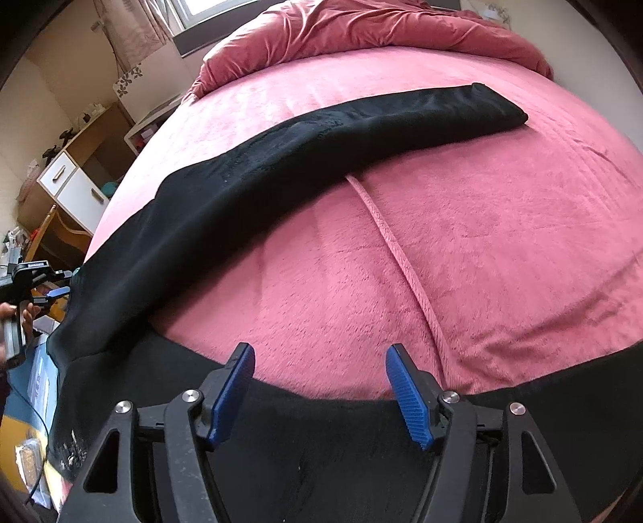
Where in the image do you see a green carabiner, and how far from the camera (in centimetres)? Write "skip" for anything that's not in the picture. skip
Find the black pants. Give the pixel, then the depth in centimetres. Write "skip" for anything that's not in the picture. (249, 169), 19.8 centimetres
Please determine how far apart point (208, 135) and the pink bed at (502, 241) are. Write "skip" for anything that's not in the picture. Around 47.4 centimetres, point to point.
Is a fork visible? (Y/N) N.
